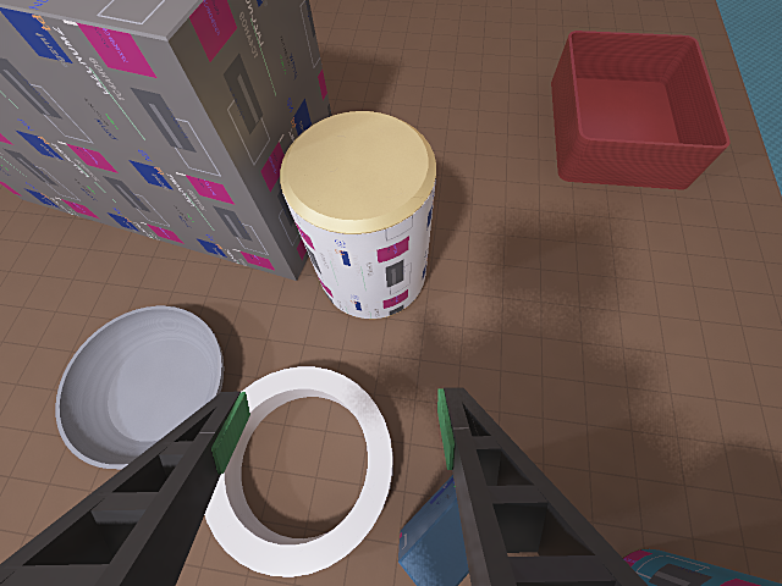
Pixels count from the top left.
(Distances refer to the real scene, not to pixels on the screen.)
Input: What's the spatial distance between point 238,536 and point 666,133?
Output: 42 centimetres
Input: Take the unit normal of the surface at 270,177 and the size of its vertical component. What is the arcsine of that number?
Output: 0 deg
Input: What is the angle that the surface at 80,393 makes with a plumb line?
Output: 32 deg
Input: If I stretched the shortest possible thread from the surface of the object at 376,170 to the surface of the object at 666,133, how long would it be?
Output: 13 centimetres
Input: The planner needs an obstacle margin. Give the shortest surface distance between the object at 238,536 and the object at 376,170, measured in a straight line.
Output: 4 centimetres
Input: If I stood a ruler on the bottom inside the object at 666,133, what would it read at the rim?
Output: 4 centimetres
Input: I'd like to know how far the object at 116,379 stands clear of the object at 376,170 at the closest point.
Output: 7 centimetres
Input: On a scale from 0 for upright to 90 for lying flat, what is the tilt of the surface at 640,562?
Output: 0 deg
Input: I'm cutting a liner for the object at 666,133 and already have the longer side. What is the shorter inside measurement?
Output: 10 centimetres
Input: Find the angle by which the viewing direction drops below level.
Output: 65 deg
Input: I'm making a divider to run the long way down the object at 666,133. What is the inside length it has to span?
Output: 12 centimetres
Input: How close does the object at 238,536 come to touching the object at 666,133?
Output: 23 centimetres
